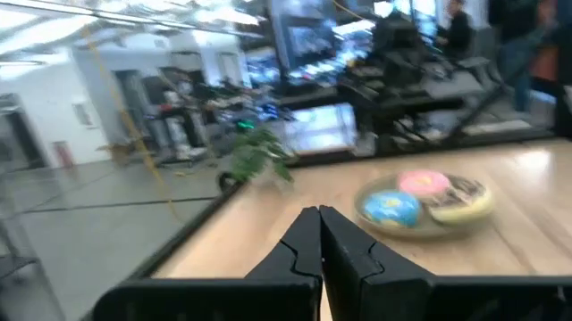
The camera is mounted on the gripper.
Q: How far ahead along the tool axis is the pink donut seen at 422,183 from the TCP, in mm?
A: 331 millimetres.
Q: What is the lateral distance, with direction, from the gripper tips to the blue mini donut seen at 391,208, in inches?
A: Right: 5.6 inches.
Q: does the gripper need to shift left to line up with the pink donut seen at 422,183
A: No.
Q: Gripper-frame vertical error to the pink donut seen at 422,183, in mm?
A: Down: 134 millimetres.
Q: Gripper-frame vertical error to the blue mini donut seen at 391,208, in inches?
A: Down: 6.0 inches.
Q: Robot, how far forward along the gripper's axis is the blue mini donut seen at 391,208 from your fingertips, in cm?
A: 28.3 centimetres.
